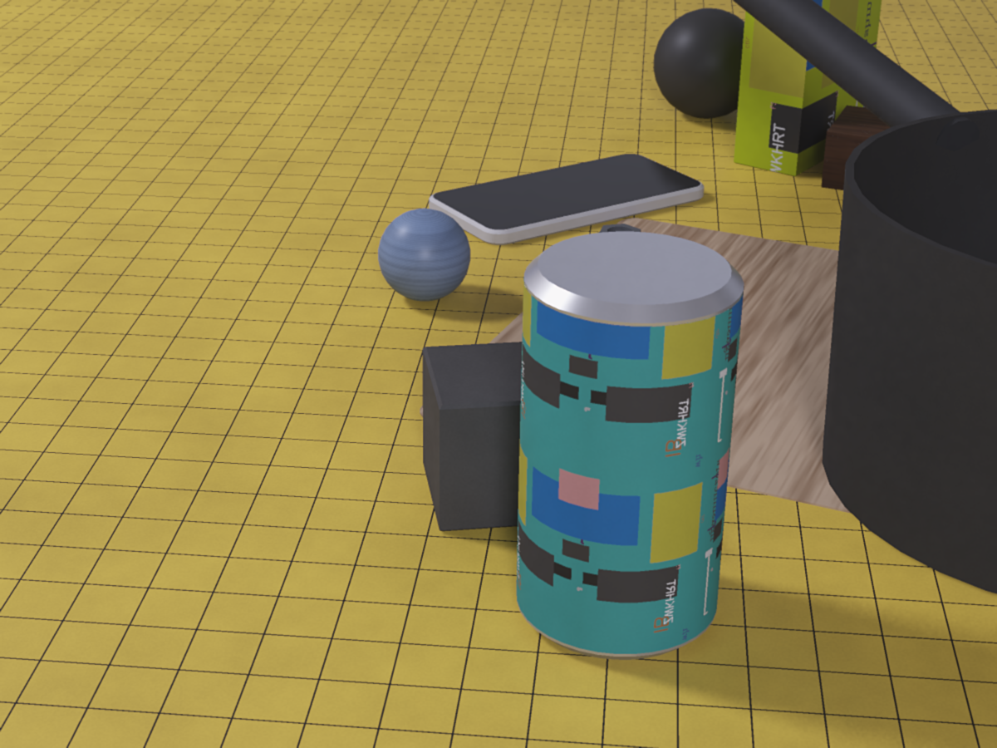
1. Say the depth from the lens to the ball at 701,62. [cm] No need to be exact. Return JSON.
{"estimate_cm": 101}
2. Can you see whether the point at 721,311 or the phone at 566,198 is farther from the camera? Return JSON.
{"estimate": "phone at 566,198"}
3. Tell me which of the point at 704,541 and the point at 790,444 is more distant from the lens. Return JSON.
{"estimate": "point at 790,444"}
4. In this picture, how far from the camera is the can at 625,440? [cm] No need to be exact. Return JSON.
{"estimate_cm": 50}
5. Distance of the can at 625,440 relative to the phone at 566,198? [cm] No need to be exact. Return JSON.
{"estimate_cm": 41}
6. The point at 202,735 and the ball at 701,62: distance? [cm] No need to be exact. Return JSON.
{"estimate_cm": 63}
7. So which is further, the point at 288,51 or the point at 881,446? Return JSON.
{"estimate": "point at 288,51"}
